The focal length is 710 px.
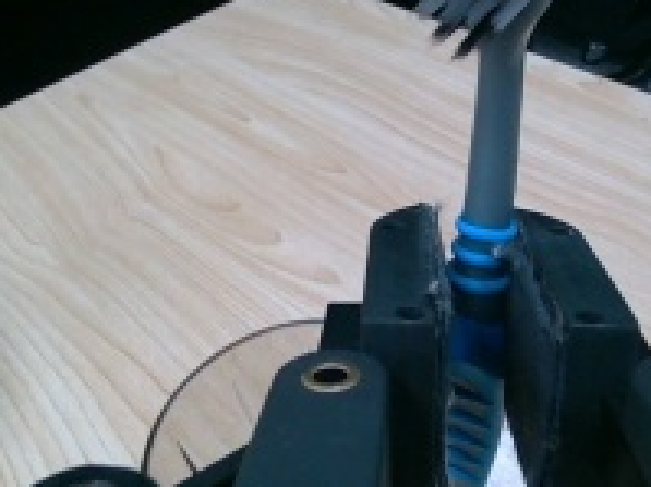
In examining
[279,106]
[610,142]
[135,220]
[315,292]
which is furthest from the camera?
[279,106]

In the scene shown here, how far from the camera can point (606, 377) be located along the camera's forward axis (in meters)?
0.072

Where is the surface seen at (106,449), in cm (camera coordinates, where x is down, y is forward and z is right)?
(8.7, 31.3, -9.1)

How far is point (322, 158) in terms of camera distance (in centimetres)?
44.0

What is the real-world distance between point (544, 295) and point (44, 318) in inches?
13.64

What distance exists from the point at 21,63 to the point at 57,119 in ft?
1.207

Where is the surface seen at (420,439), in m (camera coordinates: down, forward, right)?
(0.022, 0.079, 0.011)

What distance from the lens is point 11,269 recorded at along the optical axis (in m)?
0.416

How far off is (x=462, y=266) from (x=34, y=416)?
29.3 centimetres

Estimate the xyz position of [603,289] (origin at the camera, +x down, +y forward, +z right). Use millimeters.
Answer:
(5, 78, 32)

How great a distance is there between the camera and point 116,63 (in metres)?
0.585

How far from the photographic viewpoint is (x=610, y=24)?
1.562m

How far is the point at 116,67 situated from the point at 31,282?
0.238m

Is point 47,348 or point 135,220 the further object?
point 135,220

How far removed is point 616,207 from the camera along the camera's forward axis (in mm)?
359

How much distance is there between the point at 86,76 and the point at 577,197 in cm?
39.4

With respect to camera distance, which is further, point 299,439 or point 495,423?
point 495,423

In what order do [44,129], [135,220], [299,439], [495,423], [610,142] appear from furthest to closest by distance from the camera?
[44,129] > [135,220] > [610,142] > [495,423] > [299,439]

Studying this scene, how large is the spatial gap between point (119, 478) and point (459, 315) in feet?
0.153

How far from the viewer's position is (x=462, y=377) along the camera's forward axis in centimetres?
9.4

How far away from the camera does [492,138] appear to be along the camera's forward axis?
85mm

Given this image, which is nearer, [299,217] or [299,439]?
[299,439]

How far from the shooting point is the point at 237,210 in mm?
417
